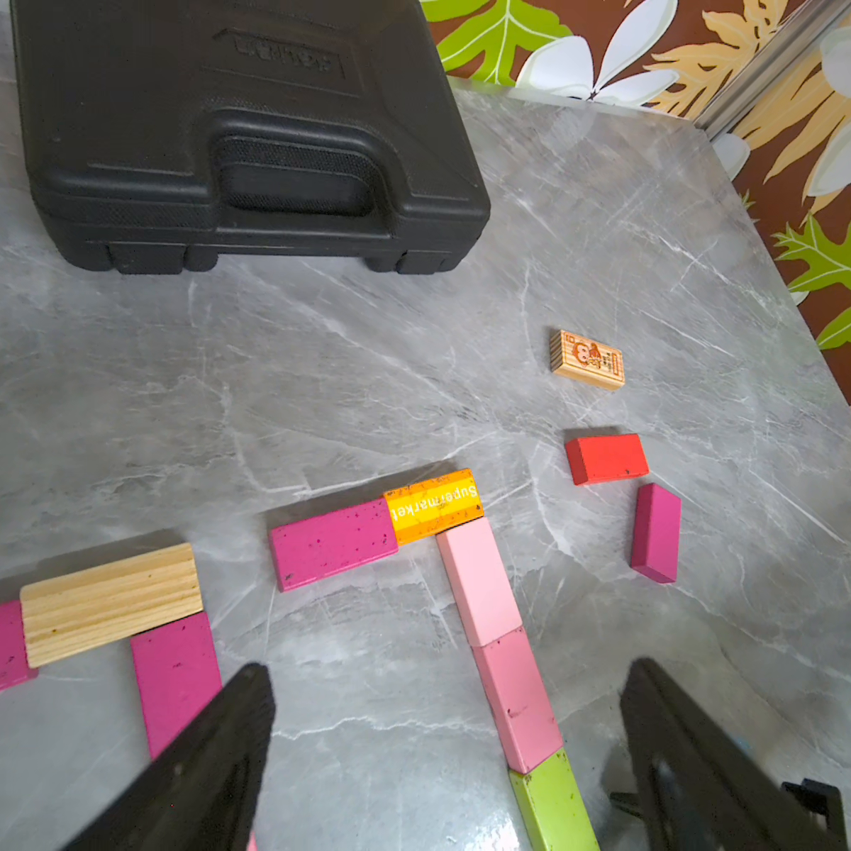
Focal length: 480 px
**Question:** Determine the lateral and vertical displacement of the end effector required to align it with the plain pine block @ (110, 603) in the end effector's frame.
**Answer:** Left 137 millimetres, then down 62 millimetres.

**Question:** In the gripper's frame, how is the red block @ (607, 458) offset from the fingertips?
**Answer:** Right 114 millimetres, then down 87 millimetres, then forward 228 millimetres.

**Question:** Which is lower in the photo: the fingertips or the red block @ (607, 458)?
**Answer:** The fingertips.

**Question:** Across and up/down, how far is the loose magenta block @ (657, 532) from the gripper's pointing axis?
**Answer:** Right 148 millimetres, then down 130 millimetres.

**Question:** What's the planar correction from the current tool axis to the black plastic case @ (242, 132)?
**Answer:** Left 103 millimetres, then up 101 millimetres.

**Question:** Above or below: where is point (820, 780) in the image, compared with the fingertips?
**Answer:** Below.

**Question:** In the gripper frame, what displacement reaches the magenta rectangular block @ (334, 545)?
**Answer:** Left 56 millimetres, then down 72 millimetres, then forward 124 millimetres.

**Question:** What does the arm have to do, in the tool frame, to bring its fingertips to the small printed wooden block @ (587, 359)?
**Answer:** Right 107 millimetres, then down 37 millimetres, then forward 282 millimetres.

